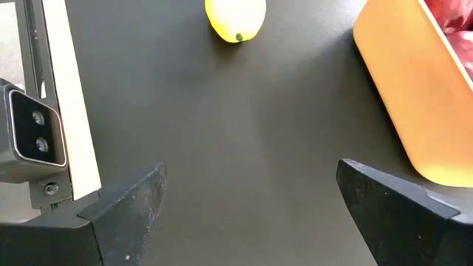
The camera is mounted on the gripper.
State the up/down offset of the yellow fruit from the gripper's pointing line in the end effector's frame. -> Up: 7.7 cm.
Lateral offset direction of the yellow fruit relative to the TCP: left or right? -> Left.
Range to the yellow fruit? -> 19.3 cm.
